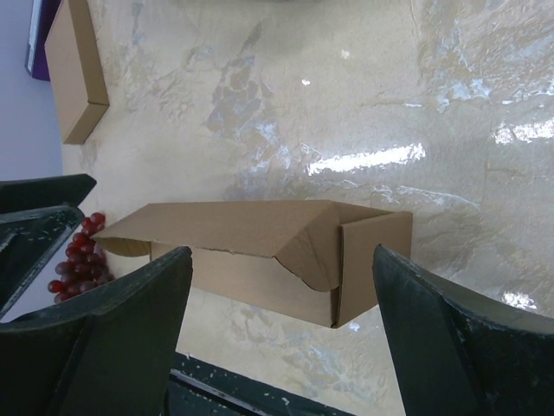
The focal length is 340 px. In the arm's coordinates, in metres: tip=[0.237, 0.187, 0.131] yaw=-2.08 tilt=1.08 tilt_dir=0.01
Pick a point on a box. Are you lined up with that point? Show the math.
Box: pixel (295, 259)
Where the gripper would land if lowered vertically: (280, 254)
Offset right in the image ≈ 0.010 m
Offset up in the image ≈ -0.001 m
Image right, in the arm's axes = (cos(yaw), sin(yaw)) = (cos(-2.08), sin(-2.08)) = (-0.487, -0.873)
Image up, in the arm's axes = (-sin(yaw), cos(yaw)) = (0.873, -0.487)
Move = offset right × image right + offset up × image up = 0.010 × (-0.487, -0.873) + (-0.001) × (0.873, -0.487) = (-0.006, -0.008) m
Goal = tip + move = (0.237, 0.187) + (-0.006, -0.008) = (0.231, 0.179) m
Length of the move = √((-0.006)² + (-0.008)²) = 0.010 m
Lined up (within 0.02 m)? 0.010 < 0.02, so yes
